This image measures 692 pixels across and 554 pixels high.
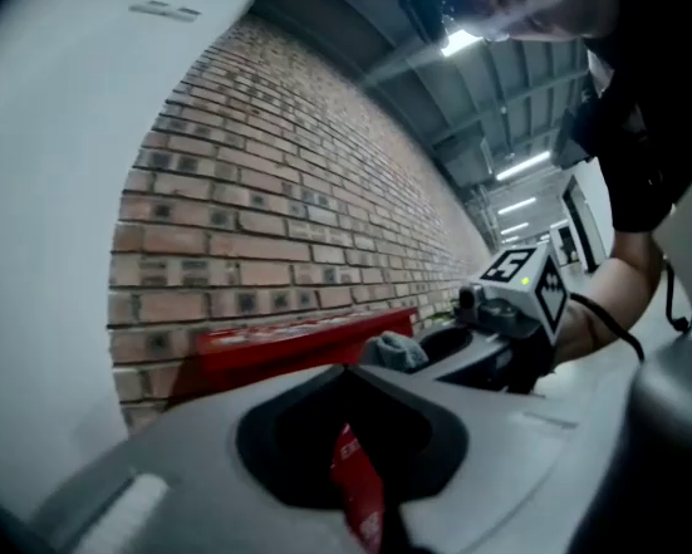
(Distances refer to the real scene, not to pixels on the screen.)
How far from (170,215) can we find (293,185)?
0.327 meters

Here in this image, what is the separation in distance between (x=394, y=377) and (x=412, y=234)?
3.329ft

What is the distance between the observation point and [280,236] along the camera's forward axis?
0.428 metres

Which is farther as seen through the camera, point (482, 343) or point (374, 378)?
point (482, 343)

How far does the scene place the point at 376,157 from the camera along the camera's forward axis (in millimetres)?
960

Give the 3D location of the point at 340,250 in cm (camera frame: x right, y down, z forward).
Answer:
(-1.5, -8.0, 56.4)

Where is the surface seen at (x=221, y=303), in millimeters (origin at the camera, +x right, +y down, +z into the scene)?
(-227, 50, 305)

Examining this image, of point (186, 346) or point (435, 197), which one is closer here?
point (186, 346)

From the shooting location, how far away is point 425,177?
168.2 cm

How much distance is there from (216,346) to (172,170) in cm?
38.4

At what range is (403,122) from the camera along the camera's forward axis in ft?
6.580

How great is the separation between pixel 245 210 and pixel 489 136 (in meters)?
3.577

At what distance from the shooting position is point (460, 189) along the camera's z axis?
3132 millimetres

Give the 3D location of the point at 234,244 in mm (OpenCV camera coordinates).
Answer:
(-227, -66, 345)

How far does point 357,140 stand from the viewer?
868mm

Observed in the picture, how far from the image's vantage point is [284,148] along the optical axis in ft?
1.636

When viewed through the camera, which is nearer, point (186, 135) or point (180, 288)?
point (180, 288)

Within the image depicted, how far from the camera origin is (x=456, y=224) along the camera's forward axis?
218.0cm

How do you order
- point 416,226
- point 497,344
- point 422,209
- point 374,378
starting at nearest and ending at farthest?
point 374,378
point 497,344
point 416,226
point 422,209

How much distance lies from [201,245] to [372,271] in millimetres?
507

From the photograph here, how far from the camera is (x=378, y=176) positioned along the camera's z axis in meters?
0.904

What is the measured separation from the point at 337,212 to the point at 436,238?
1010 mm

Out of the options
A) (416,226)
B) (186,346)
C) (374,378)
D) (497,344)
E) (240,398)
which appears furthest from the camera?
(416,226)
